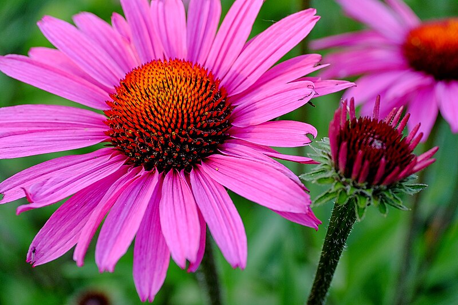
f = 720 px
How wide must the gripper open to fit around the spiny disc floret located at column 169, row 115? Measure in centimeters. 3 cm.
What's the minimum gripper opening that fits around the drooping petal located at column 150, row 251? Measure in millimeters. 9 mm.
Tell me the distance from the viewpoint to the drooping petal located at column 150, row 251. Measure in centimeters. 18 cm.
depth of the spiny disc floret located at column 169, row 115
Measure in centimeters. 20 cm.
